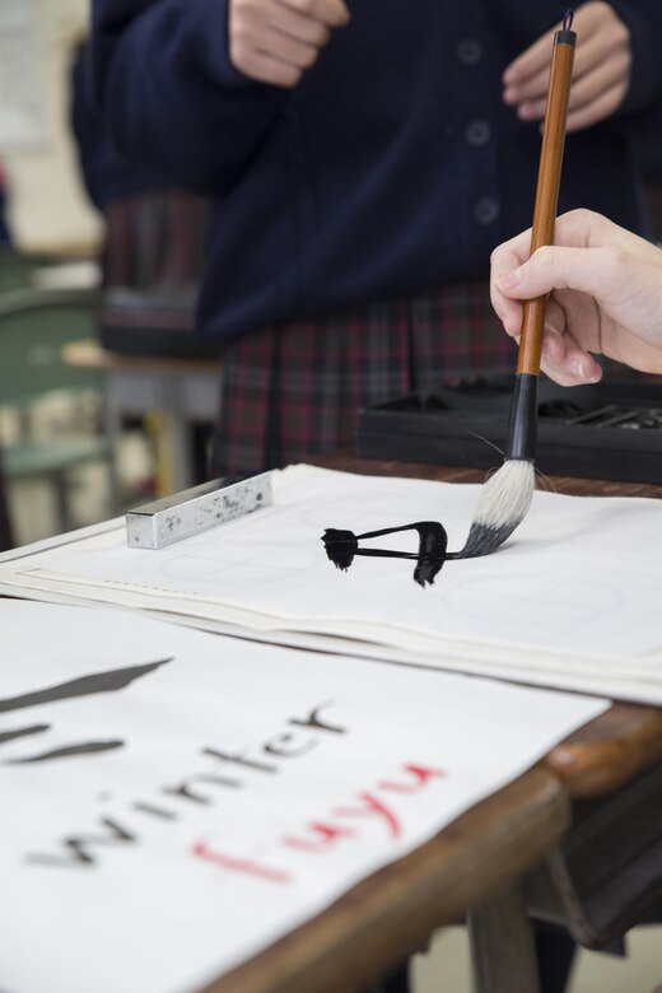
how far is it point 177,774 to the wooden brush handle at 548,190
Report lengths in centimeters. No need to be exact.
40 centimetres.

Is point 442,840 nearer the camera than the wooden brush handle, or is it the reverse?
Point 442,840.

Measure point 506,131 to point 450,727, straight line. Report lengths in centimeters. No need to be exact.
70 centimetres.

Distance of point 450,727 from the lens? Report lengths in centimeters. No need to be exact.
72 centimetres.

What's the camera's distance to point 506,131? Report lengths in centimeters. No need to be exact.
134 centimetres.

Give me the depth of point 177,774. Report lengths in centimeters. No need to be exact.
69 centimetres.

